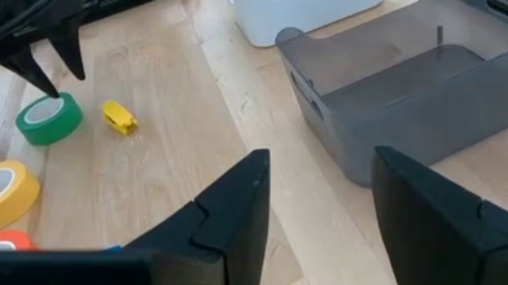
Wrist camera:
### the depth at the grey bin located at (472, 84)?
28 centimetres

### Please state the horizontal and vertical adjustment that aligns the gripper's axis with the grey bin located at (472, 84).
right by 12 centimetres, down by 4 centimetres

